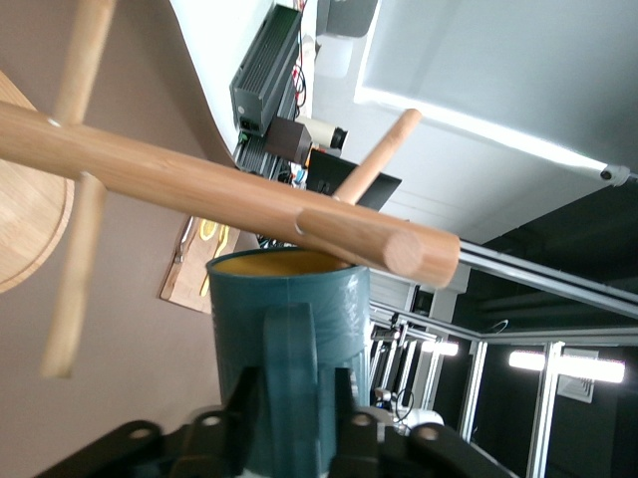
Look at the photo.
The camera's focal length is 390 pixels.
Tell me how to nudge the arm so it's aiming right at the rack at x=220, y=195.

1.2 inches left and 3.2 inches up, then it's aligned.

what sideways move puts the gripper in line with the cup at x=288, y=300?

Maybe 0.1 inches left.

Report the cup at x=288, y=300's offset above or below the gripper's aim line in the gripper frame.

Estimate: 1.7 inches up.

